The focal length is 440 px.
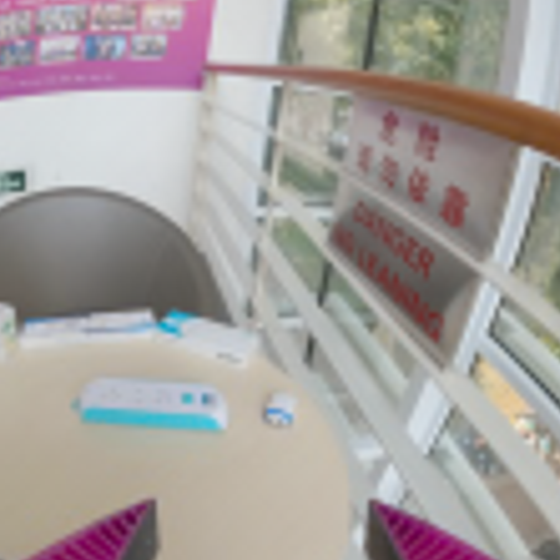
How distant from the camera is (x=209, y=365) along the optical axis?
643 millimetres

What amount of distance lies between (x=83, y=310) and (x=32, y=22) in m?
1.660

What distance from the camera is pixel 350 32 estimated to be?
2406mm

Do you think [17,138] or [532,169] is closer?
[532,169]

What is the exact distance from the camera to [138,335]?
0.672 meters

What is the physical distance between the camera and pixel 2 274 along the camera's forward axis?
107.4 cm

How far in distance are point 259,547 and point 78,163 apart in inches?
88.99

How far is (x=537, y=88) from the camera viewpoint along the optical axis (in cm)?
121.0

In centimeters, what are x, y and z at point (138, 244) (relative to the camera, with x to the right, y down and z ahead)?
(-41.0, -11.1, 124.9)

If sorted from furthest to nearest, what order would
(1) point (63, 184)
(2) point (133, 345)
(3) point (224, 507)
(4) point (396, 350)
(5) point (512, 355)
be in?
(4) point (396, 350) > (1) point (63, 184) > (5) point (512, 355) > (2) point (133, 345) > (3) point (224, 507)

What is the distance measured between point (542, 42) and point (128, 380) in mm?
1558

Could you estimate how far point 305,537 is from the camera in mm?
408

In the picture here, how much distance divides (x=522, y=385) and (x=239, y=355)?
1.257 metres

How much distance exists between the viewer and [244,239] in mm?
2687

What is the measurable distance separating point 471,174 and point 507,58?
1080mm

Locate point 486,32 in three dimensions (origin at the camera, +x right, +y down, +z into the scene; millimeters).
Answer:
(901, -1125, 1552)

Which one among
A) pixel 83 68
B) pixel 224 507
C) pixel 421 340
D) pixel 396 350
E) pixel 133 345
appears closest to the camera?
pixel 224 507

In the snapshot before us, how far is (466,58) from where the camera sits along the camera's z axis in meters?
1.724

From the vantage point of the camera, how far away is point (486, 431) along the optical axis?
44.7 centimetres

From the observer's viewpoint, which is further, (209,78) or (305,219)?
(209,78)

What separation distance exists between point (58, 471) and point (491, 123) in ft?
2.021

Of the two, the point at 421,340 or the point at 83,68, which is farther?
the point at 83,68

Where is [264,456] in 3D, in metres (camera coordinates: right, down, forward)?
(-0.018, 0.211, 0.502)
